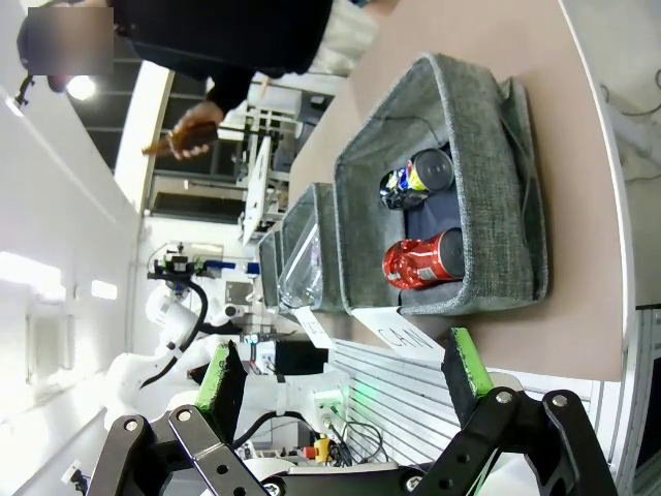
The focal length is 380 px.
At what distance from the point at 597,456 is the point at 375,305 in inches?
17.76

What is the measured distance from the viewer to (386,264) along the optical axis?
0.46 metres

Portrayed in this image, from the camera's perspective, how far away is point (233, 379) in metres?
0.13

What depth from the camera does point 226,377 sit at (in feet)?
0.41

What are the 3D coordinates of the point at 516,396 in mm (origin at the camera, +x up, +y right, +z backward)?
(-40, 56, -96)

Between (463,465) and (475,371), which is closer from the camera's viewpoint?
(463,465)

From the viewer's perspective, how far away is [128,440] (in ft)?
0.27

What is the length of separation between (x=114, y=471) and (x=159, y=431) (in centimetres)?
2.2

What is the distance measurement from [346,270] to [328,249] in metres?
0.07

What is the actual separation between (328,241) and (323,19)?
558 millimetres

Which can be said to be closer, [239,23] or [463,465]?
[463,465]

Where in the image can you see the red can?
[426, 258]

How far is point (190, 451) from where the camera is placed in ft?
0.27

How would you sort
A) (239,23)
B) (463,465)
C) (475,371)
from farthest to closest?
(239,23)
(475,371)
(463,465)

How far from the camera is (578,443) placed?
0.07 meters

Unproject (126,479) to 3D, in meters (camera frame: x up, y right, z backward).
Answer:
(-0.054, -0.049, -0.072)

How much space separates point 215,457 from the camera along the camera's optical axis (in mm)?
80

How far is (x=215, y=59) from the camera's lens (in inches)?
29.82
